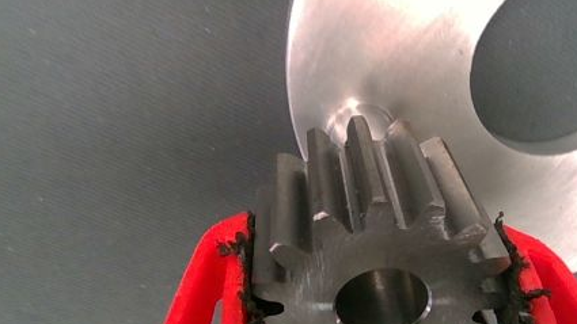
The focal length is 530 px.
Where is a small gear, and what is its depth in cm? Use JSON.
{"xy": [380, 259], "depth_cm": 8.0}
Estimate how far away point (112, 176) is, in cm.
13.7
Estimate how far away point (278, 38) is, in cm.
12.8
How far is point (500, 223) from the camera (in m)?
0.090
